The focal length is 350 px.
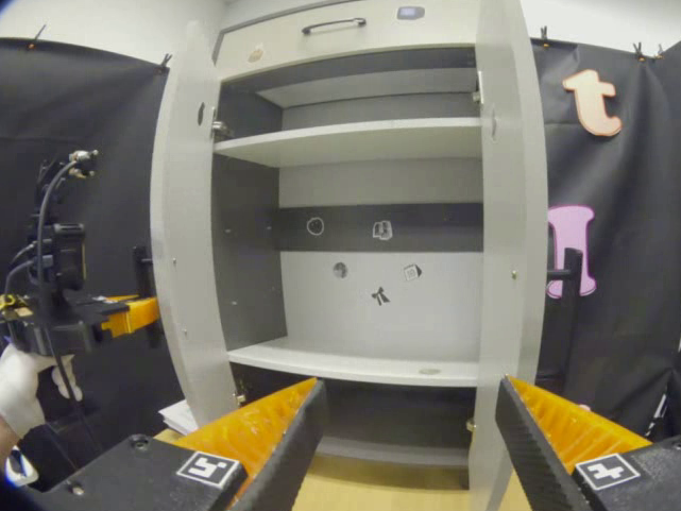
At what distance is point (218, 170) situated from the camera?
0.60 metres

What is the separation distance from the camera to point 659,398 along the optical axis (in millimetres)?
727

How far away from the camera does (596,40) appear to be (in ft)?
2.44

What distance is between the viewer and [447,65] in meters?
0.50

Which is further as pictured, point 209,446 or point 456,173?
point 456,173

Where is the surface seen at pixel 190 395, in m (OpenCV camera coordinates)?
(-0.249, 0.245, 0.462)

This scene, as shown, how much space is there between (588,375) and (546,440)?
113.9 centimetres

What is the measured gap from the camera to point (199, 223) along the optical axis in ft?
1.74

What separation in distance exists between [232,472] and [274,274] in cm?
80.5

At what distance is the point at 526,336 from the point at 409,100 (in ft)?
2.29

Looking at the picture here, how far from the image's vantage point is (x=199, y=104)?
481 mm

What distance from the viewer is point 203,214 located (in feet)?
1.79

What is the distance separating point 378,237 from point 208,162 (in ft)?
1.46

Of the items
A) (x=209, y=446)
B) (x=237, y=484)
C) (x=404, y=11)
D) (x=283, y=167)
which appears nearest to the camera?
(x=237, y=484)

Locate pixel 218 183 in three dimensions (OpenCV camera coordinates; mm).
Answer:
(-237, -152, 608)

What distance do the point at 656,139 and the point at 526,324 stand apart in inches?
44.64

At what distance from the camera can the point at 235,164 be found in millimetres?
657

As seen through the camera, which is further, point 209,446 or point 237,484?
point 209,446

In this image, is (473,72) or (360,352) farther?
(360,352)

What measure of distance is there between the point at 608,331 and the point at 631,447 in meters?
1.10

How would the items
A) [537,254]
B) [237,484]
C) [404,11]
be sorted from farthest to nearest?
[404,11]
[537,254]
[237,484]

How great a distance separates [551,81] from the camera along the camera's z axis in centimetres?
82.3

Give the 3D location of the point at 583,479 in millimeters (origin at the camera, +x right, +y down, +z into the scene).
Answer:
(57, 67, 51)
